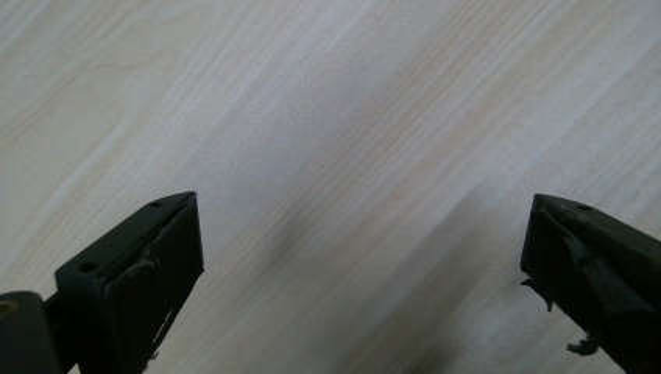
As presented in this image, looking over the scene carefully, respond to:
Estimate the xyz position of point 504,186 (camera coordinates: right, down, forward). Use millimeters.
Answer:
(61, 0, 118)

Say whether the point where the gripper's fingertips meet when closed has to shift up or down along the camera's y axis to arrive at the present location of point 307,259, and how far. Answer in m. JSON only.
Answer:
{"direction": "down", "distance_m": 0.019}

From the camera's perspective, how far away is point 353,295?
0.121 m

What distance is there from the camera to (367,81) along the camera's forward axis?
4.94 inches

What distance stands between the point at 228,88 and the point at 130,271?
3.46 inches

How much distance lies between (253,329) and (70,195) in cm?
9.1

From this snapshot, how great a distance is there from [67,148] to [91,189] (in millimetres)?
20

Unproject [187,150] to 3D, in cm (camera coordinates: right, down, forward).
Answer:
(-5.6, -1.4, 13.2)

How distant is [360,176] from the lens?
124 mm

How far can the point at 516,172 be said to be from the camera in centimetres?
11.8

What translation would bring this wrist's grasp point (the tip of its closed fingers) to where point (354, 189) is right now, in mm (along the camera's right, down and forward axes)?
(-1, -7, 10)

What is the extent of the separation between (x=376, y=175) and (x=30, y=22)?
0.159 meters

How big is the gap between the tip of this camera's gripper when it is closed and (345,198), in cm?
1.2

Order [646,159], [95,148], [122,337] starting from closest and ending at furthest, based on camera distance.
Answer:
1. [122,337]
2. [646,159]
3. [95,148]

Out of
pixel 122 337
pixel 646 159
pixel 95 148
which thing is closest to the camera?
pixel 122 337

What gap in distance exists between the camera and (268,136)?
12.8 cm

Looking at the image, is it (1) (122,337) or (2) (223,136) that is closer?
(1) (122,337)

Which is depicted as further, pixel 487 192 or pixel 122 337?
pixel 487 192

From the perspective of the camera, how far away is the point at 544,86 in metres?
0.118

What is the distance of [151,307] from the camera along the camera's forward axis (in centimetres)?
6.9

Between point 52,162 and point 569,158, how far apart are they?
19.8 centimetres

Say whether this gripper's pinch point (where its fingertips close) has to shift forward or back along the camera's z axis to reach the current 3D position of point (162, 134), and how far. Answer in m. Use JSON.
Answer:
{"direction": "forward", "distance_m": 0.020}

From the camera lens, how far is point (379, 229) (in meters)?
0.122

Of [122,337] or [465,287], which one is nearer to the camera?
[122,337]

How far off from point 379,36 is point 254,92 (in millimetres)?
52

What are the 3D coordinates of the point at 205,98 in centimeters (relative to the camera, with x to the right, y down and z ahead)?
(-4.9, -3.5, 13.2)

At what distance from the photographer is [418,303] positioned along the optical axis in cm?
11.9
